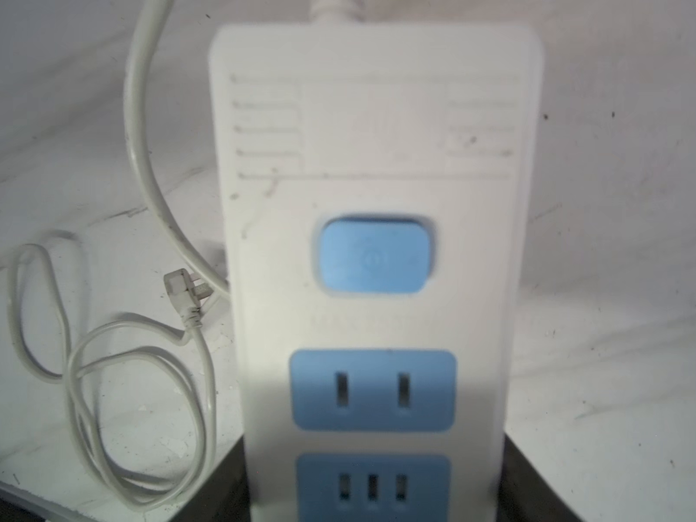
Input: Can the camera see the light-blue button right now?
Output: yes
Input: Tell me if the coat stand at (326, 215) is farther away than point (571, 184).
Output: This photo doesn't show any coat stand.
